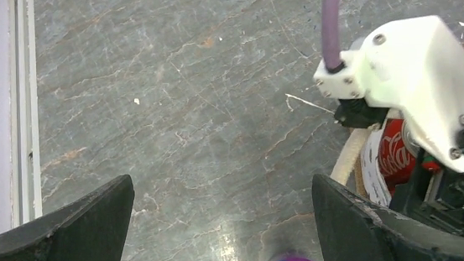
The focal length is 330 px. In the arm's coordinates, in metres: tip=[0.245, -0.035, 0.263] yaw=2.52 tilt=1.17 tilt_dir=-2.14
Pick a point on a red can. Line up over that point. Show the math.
Red can: at (398, 149)
Going straight down, the gripper lands at: (253, 214)
Offset right in the image: about 0.134 m
Offset up in the image: about 0.044 m
Image right, in the arm's axes = (cos(yaw), sin(yaw)) = (cos(2.52), sin(2.52)) = (-0.813, 0.582)
Image up, in the arm's axes = (-sin(yaw), cos(yaw)) = (-0.582, -0.813)
Move = offset right * image right + offset up * image up = 0.134 * (-0.813, 0.582) + 0.044 * (-0.582, -0.813) = (-0.135, 0.042) m
Goal = tip + move = (0.245, -0.035) + (-0.135, 0.042) = (0.110, 0.007) m
Length of the move = sqrt((-0.135)^2 + 0.042^2) = 0.141 m
Lined up to begin with (within 0.02 m)? 0.141 >= 0.02, so no
